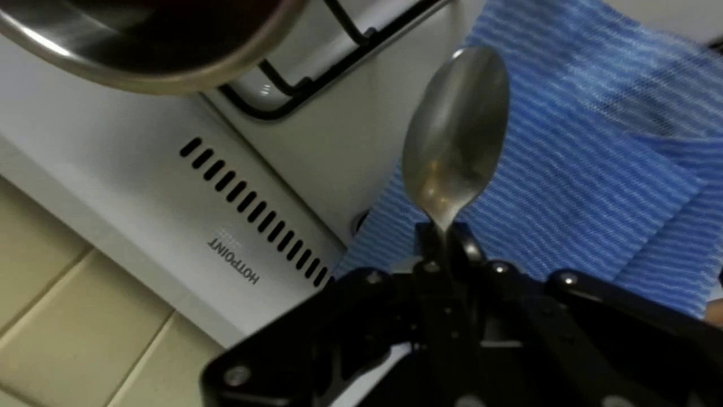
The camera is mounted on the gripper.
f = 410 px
sensor-to-spot at pixel (192, 163) distance: 0.29 m
sensor-to-spot at pixel (655, 56) distance: 0.22 m
camera-nearest of the spot at pixel (656, 322) and the spot at pixel (434, 88): the spot at pixel (656, 322)
additional distance the spot at pixel (131, 321) beyond the spot at pixel (597, 253): 0.06 m
the spot at pixel (98, 242) depth (from camera): 0.27 m
